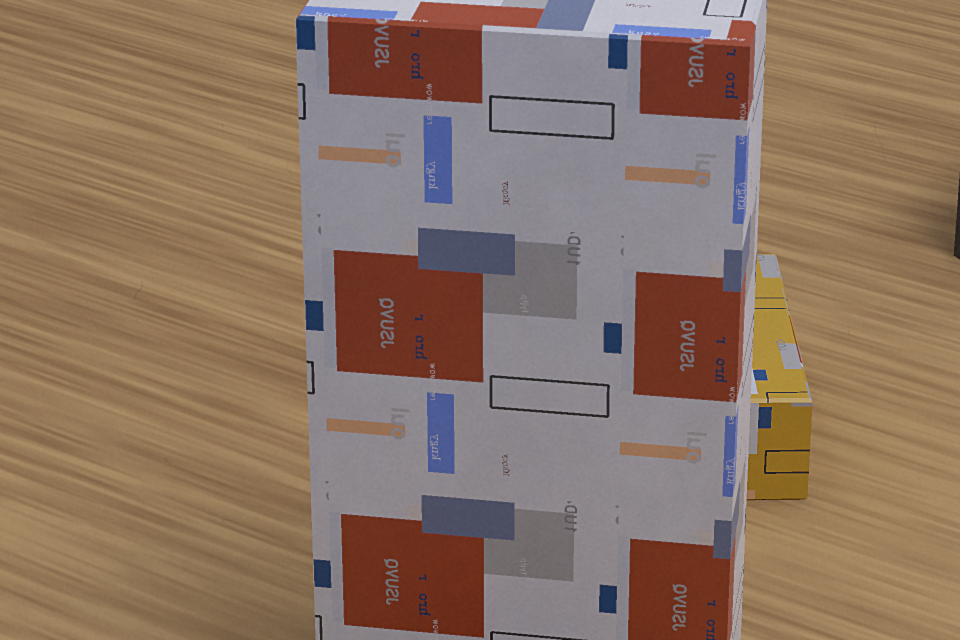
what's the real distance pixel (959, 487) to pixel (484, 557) Somewhere around 18.3 cm.
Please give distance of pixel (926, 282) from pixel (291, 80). Roughly 24.4 cm.
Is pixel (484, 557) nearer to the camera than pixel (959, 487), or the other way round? Pixel (484, 557) is closest.
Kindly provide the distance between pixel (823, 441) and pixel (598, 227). That's roughly 21.4 cm.
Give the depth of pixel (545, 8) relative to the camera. Looks like 56.2 cm.
